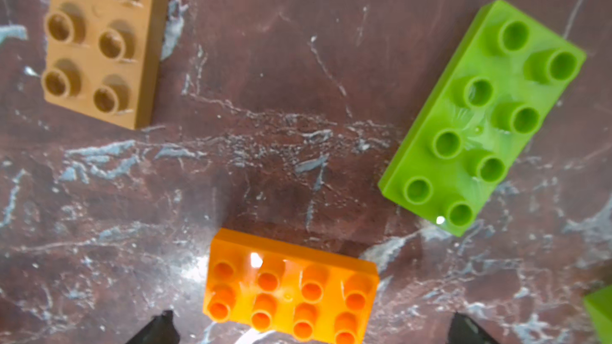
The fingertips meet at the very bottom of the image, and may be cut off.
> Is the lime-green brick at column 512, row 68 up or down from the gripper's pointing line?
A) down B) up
B
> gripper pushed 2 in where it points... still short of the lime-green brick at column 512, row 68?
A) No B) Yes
A
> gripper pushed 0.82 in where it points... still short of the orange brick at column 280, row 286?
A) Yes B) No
B
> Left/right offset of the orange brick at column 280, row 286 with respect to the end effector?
left: 1.1 cm
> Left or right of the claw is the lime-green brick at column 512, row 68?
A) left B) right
B
